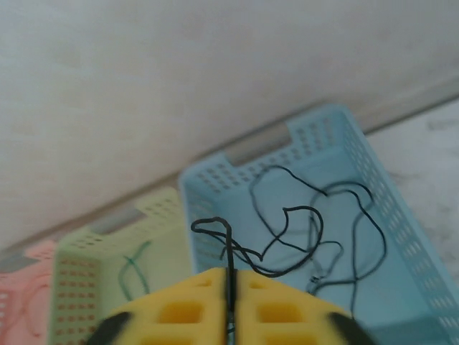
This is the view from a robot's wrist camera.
What's the distance to the blue basket at (401, 237) from the camera position? -> approx. 0.265 m
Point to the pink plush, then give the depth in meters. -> no pink plush visible
